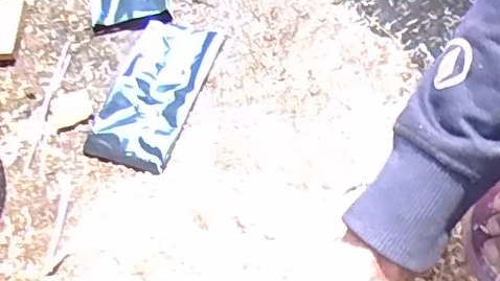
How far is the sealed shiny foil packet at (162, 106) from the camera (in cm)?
53.7
